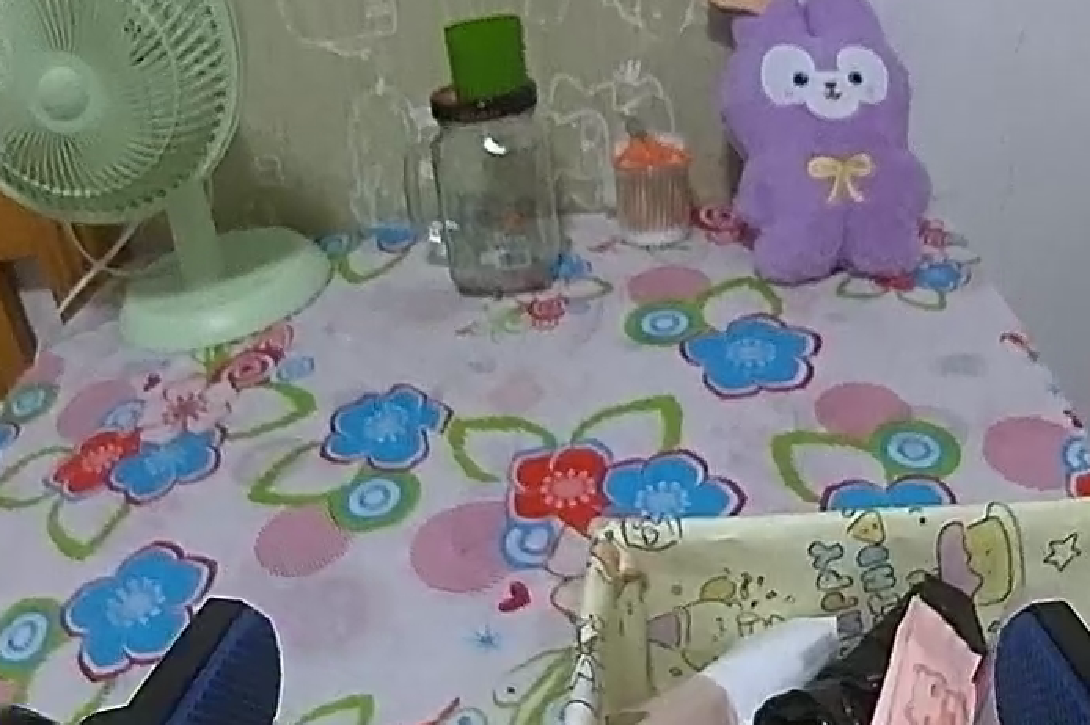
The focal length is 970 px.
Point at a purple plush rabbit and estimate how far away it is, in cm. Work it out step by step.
Pixel: (812, 90)
Endpoints: (740, 150), (906, 125)
Apparent span = √((906 - 740)² + (150 - 125)²) = 168 px
True span ≈ 11.9 cm
Depth = focal length · true span / apparent span = 970 · 11.9 / 168 = 68.7 cm
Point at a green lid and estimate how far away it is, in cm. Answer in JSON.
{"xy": [489, 61], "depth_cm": 59.8}
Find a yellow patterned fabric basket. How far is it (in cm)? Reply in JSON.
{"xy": [673, 592], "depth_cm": 32.0}
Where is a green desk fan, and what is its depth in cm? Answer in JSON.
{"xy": [88, 47], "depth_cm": 48.3}
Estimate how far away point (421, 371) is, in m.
0.590
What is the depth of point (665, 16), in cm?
71.2
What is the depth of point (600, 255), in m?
0.715
